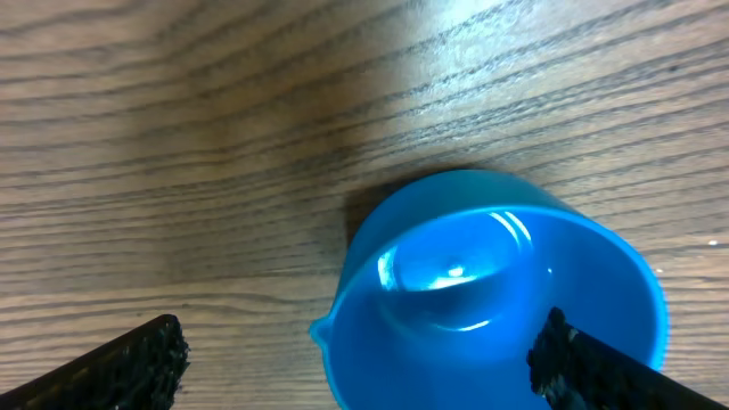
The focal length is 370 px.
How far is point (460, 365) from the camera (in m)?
0.136
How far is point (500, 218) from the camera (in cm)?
12.9
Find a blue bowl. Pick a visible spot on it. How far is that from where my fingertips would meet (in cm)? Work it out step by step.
Where the fingertips would meet: at (361, 336), depth ≈ 9.5 cm
Blue bowl: at (474, 254), depth ≈ 13.5 cm
Forward = object depth - fingertip depth = 13.5 - 9.5 = 4.0 cm
Right of the fingertips ≈ 4.1 cm
Down from the fingertips ≈ -1.6 cm
Total distance = sqrt(forward^2 + right^2 + down^2) = sqrt(4.0^2 + 4.1^2 + (-1.6)^2) = 5.9 cm
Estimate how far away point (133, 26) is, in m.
0.112
